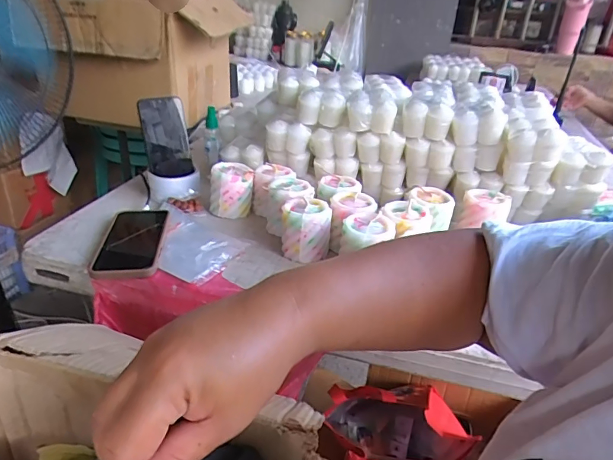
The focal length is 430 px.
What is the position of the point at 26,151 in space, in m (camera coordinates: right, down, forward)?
(-0.957, -0.269, 1.474)

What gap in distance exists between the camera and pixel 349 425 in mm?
961

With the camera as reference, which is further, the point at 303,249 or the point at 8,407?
the point at 303,249

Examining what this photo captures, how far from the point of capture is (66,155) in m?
1.632

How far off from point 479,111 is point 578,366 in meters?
0.521

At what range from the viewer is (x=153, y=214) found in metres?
0.657

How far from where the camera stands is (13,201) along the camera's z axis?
59.74 inches

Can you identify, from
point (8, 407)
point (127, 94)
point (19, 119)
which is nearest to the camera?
point (8, 407)

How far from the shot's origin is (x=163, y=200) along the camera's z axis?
71.3cm

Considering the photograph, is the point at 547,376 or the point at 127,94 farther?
the point at 127,94

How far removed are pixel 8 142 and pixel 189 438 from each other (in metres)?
1.556

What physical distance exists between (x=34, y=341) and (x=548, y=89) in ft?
6.836

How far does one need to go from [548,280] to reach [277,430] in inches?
8.83

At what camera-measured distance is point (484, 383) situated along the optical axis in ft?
1.552

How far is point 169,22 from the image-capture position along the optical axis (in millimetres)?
936

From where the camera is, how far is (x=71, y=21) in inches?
37.61

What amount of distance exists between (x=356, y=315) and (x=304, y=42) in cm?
194.4

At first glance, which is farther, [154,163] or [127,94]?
[127,94]

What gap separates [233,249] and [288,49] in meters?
1.662

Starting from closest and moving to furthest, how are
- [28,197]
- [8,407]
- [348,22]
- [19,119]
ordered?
[8,407] < [19,119] < [28,197] < [348,22]

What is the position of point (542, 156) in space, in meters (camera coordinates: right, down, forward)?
(0.351, -0.110, 0.641)

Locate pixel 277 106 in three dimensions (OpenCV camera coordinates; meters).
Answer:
(-0.056, -0.234, 0.817)

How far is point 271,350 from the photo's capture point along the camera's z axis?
0.724 feet
